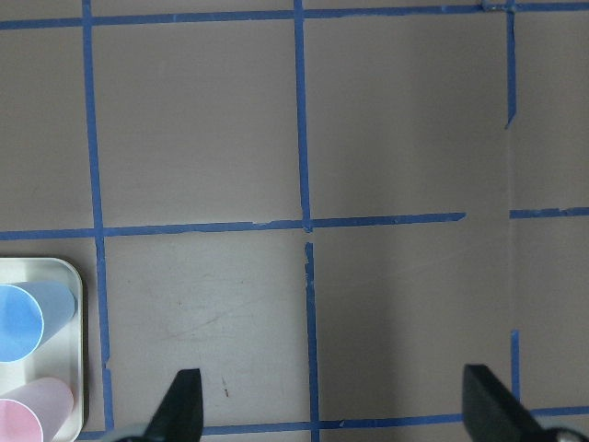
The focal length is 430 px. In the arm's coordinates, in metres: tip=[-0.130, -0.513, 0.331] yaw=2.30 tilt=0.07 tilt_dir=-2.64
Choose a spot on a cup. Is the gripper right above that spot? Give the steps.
Cup: at (43, 318)
Spot straight below the gripper: (303, 261)
Error right in the image ≈ -0.263 m
Error up in the image ≈ -0.047 m
Image right, in the arm's axes = (cos(yaw), sin(yaw)) = (cos(2.30), sin(2.30)) = (-0.666, 0.746)
Image up, in the arm's axes = (-sin(yaw), cos(yaw)) = (-0.746, -0.666)
Move = error right × image right + error up × image up = -0.263 × (-0.666, 0.746) + (-0.047) × (-0.746, -0.666) = (0.210, -0.165) m
New position = tip + move = (-0.130, -0.513) + (0.210, -0.165) = (0.080, -0.678) m
Length of the move = √(0.210² + (-0.165)²) = 0.267 m
Lined up (within 0.02 m)? 0.267 ≥ 0.02, so no
